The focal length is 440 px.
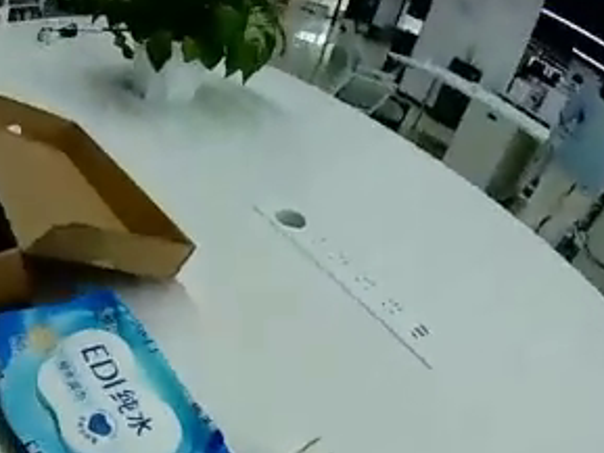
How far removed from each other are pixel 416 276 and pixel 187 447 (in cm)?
38.5

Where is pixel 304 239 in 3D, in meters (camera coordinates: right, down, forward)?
(0.002, 0.015, 0.528)

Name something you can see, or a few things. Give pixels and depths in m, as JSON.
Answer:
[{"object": "wipes packs", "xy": [109, 422], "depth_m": 0.220}]

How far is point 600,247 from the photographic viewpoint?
7.705 feet

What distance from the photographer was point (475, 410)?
0.382 metres

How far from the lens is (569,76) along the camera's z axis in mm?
5251

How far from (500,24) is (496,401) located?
18.921 ft

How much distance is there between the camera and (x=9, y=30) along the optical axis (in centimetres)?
124.4

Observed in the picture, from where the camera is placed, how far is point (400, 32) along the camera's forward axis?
558.4cm

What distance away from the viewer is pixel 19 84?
758 mm

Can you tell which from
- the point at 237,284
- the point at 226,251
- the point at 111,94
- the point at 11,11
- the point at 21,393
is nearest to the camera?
the point at 21,393

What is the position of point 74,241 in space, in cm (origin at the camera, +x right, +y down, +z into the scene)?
(-15.2, 0.5, 26.9)

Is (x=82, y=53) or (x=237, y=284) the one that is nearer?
(x=237, y=284)

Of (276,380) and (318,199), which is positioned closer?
(276,380)

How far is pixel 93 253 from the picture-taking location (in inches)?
11.50

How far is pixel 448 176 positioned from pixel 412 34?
17.538 feet

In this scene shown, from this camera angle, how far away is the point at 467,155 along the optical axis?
303.8cm

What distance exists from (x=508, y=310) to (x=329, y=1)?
6.117 metres
